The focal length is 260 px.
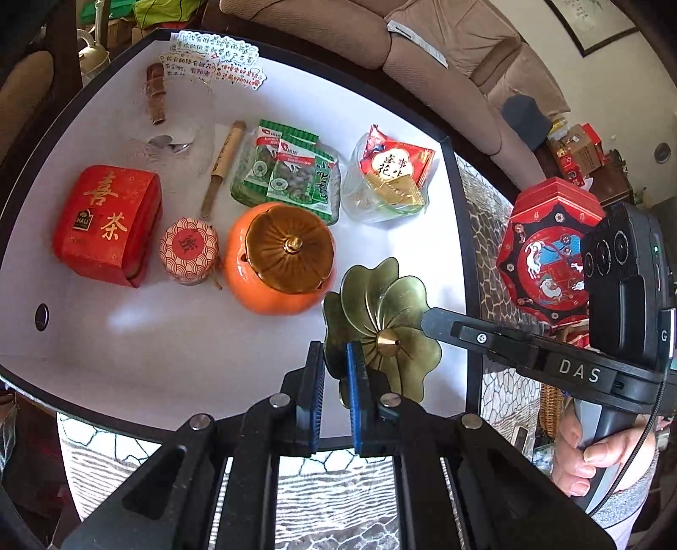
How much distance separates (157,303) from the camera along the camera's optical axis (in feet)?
0.570

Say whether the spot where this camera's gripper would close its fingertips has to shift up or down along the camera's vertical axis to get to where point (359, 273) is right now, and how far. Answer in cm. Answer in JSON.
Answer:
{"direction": "up", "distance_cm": 4.0}

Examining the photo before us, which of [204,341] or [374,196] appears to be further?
[374,196]

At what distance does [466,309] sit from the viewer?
193 mm

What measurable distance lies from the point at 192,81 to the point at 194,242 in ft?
0.572

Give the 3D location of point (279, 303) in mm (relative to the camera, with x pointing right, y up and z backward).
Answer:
(-39, -14, -174)

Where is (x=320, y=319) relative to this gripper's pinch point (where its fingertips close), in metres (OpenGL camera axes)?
(-0.016, 0.002, -0.111)

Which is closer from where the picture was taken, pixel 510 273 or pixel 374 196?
pixel 374 196

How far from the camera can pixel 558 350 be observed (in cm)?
7.1

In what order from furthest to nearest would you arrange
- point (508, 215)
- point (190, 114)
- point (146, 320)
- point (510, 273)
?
point (508, 215) > point (510, 273) > point (190, 114) > point (146, 320)

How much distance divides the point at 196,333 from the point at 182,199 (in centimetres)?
12.1

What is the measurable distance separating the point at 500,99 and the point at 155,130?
1577 mm

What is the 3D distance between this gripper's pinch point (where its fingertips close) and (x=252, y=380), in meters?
0.108

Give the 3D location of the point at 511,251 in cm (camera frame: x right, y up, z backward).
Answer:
(32.2, 6.0, -40.5)

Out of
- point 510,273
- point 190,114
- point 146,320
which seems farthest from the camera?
point 510,273

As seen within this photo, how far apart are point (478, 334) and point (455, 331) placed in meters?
0.014

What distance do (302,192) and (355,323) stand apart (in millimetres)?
155

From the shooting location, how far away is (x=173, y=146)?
0.198 meters

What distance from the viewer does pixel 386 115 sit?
0.728 ft

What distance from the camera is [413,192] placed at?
23.8 cm

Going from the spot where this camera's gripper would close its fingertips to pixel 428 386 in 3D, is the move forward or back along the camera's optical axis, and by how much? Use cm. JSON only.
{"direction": "forward", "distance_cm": 6.1}

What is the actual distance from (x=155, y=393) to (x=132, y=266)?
0.331 feet

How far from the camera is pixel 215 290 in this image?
0.661ft

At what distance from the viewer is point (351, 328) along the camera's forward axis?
0.136 m

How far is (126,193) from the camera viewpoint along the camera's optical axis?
124 millimetres

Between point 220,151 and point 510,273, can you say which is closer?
point 220,151

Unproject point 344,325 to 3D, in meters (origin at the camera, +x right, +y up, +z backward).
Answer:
(0.003, -0.021, -0.135)
